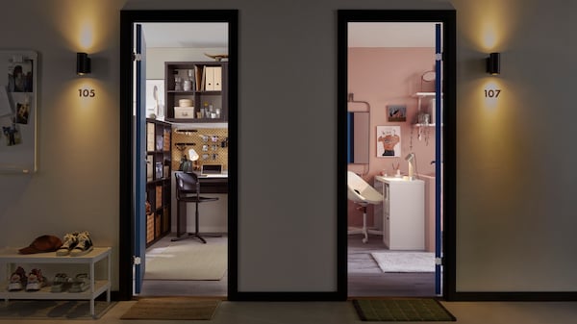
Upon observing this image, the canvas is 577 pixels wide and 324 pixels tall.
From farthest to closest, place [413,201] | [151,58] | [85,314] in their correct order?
[151,58] > [413,201] > [85,314]

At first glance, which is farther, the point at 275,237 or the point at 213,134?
the point at 213,134

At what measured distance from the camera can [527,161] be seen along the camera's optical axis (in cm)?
362

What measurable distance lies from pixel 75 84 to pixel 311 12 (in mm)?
1865

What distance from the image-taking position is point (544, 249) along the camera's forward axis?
361 cm

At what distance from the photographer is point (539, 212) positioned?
11.9 feet

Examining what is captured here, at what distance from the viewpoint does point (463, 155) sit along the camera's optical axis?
142 inches

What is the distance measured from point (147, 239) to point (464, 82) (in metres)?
4.08

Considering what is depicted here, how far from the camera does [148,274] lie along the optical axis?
444cm

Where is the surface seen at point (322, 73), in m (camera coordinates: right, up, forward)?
(0.26, 0.67, 3.59)

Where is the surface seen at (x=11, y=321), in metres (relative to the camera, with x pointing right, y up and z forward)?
(-1.83, -1.05, 3.12)

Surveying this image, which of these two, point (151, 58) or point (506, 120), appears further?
point (151, 58)

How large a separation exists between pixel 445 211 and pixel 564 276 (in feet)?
3.39

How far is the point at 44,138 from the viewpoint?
3586 mm

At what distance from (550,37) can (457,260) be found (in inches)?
72.7

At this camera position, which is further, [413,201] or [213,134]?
[213,134]

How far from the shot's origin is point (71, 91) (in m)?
3.58

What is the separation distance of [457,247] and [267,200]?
4.86 ft

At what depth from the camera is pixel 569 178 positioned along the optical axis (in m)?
3.62

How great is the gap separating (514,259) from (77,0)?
3.86 meters

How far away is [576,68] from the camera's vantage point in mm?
3621

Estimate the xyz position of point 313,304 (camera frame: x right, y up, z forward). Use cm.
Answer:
(18, -105, 348)

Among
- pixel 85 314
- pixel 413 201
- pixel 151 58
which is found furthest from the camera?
pixel 151 58
